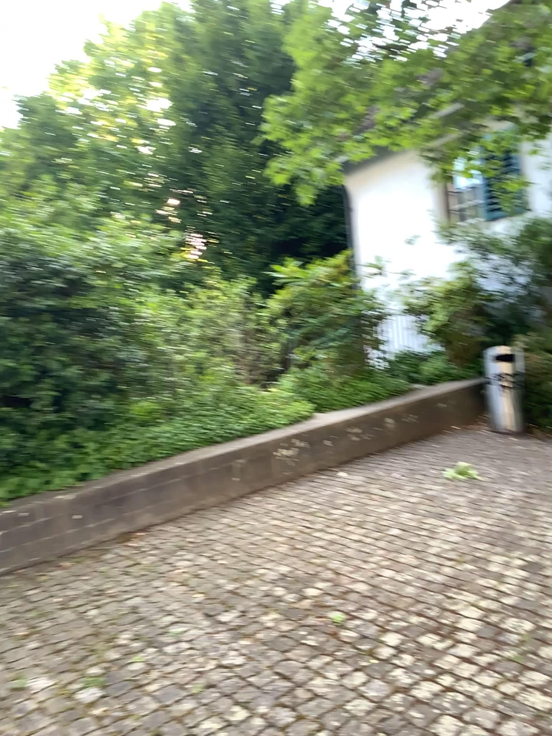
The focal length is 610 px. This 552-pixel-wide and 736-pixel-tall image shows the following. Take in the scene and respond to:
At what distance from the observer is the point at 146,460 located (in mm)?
4801

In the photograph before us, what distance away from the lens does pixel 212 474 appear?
495 cm

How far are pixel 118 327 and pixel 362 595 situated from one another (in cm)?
280

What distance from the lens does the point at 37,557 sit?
368 centimetres

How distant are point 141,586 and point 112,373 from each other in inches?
78.8

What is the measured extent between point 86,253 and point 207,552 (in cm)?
214

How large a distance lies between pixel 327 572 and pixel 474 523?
105 centimetres

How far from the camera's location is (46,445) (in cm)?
435

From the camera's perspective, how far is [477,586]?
2824 millimetres

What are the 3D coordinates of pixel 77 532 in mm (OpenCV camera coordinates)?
(-1288, 1124, 3996)

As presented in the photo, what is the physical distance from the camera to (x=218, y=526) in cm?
404

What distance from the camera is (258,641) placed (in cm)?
252

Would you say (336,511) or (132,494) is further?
(132,494)

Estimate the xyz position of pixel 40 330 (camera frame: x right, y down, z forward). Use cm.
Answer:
(-158, -20, 411)

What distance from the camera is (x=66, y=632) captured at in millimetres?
2734

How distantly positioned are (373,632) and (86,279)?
2.99 metres

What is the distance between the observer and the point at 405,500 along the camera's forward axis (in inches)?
167

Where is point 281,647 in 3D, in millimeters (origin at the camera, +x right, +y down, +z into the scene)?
(28, 1153, 2457)

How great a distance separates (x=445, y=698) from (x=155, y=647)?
3.87 ft
